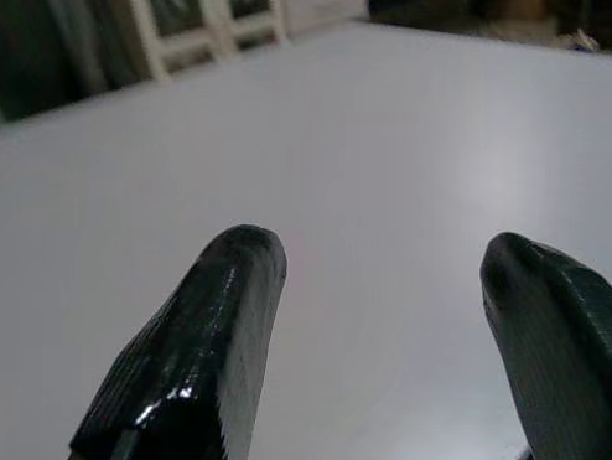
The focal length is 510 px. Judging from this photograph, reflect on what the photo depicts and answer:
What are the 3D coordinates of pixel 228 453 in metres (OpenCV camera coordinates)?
(-0.010, 0.028, 0.066)

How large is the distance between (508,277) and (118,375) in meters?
0.07

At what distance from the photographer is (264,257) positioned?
91 millimetres

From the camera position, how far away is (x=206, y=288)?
0.07 meters

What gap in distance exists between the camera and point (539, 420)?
77mm

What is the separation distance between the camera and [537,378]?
0.08 meters

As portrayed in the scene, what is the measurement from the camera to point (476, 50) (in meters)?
0.78

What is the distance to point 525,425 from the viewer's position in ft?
0.27

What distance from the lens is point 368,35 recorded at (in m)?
0.88

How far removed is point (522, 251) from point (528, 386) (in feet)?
0.07

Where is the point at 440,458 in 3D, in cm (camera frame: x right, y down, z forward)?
(5.6, 9.5, 21.0)

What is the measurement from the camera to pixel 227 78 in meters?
0.86

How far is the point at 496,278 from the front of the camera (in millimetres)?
96

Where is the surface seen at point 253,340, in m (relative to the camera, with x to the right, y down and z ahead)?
(-0.008, 0.017, 0.079)

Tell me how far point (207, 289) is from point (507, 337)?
55mm
